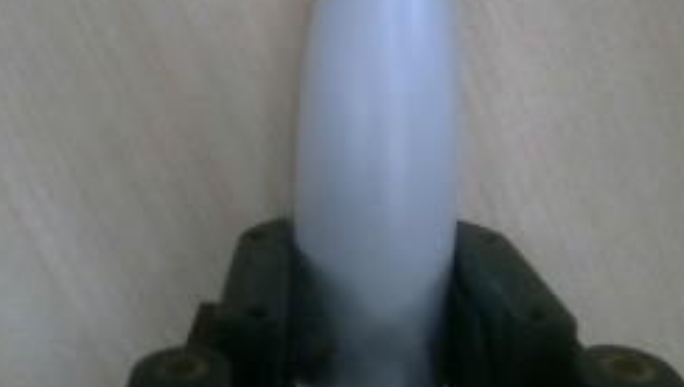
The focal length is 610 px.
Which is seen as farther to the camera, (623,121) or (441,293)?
(623,121)

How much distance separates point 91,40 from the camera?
0.337ft

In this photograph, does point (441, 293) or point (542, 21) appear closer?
point (441, 293)

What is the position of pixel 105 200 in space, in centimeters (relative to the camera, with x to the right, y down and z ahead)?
(-4.3, 0.1, 10.8)

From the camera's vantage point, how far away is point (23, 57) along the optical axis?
102mm

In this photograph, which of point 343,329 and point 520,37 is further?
point 520,37

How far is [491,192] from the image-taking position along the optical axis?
4.54 inches

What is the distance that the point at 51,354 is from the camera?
0.371ft

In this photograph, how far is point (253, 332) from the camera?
7.0 centimetres

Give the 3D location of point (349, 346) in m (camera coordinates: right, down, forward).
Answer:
(0.001, 0.022, 0.085)

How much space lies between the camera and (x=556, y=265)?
120 millimetres

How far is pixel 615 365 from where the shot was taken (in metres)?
0.070

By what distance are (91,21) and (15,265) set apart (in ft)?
0.153

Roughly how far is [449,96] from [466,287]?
0.027 meters

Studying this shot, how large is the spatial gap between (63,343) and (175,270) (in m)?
0.027

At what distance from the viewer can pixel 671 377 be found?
68 millimetres
